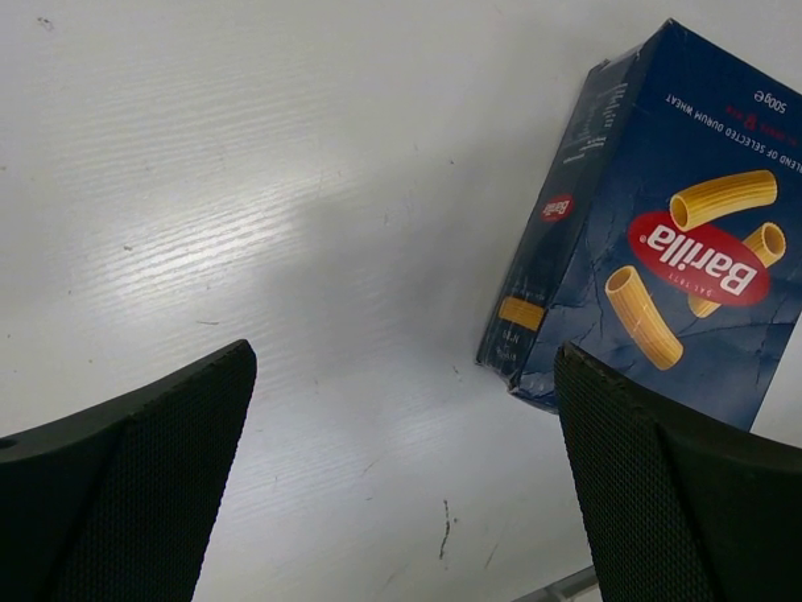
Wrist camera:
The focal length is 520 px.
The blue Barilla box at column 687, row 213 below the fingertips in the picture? No
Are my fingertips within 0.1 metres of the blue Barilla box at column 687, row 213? No
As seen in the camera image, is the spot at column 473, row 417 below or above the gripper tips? Below
